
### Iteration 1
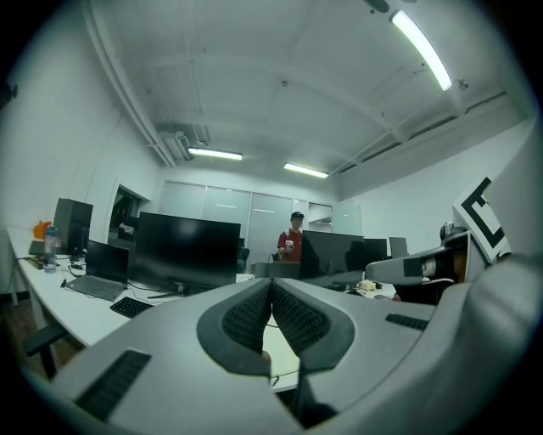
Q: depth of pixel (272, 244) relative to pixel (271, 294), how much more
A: 3.39 metres
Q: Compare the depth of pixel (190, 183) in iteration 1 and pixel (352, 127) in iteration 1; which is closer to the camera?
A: pixel (352, 127) in iteration 1
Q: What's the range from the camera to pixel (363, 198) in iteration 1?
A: 3.46 metres

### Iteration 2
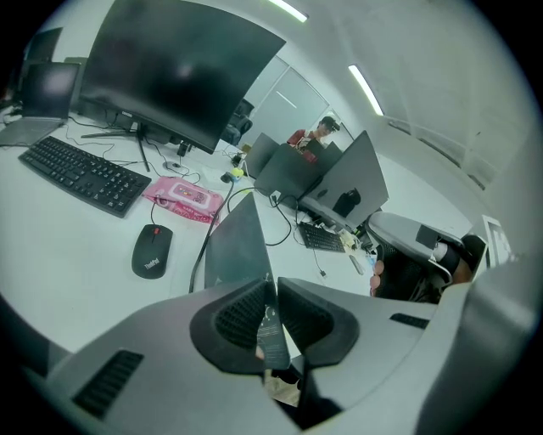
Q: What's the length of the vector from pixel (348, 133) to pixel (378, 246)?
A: 4.30 metres
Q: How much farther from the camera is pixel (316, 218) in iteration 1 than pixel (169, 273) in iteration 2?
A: 4.03 metres
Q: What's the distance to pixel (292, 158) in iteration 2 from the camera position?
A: 0.52 metres
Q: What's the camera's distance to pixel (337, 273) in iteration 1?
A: 0.81 metres
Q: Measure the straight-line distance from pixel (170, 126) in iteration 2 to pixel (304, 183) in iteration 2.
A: 0.57 metres
